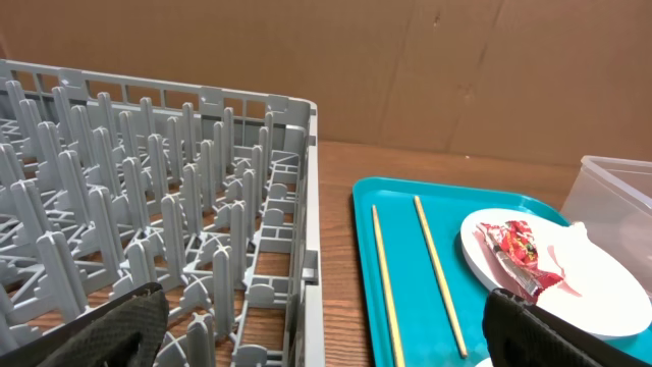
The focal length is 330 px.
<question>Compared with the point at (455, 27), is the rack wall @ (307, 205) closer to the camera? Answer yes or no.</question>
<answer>yes</answer>
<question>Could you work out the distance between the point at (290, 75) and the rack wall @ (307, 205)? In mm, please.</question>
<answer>around 366 mm</answer>
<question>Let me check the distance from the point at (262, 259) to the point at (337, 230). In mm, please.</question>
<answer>around 102 mm</answer>
